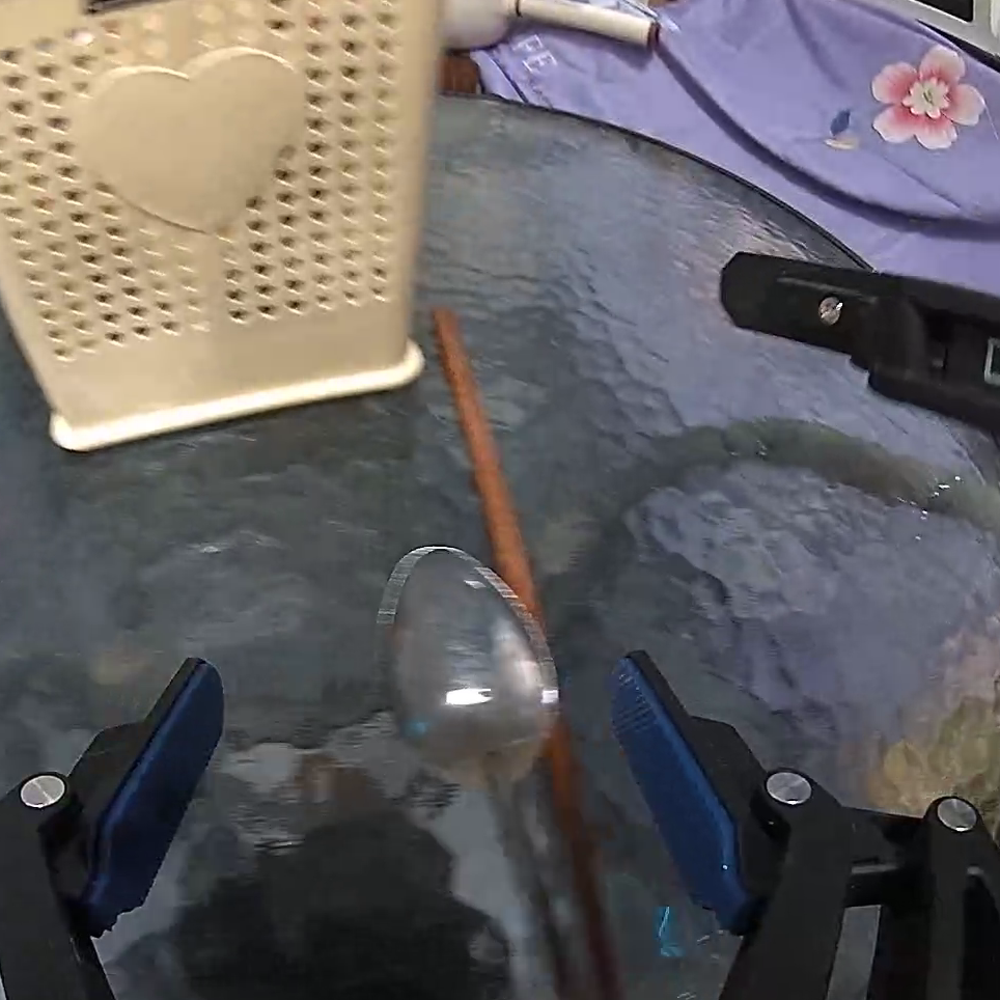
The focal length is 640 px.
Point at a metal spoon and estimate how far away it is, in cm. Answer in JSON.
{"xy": [474, 686], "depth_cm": 12.4}
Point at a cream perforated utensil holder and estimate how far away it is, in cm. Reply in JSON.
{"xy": [187, 125], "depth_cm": 13.1}
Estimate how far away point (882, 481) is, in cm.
20.6
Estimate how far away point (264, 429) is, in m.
0.209
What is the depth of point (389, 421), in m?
0.213
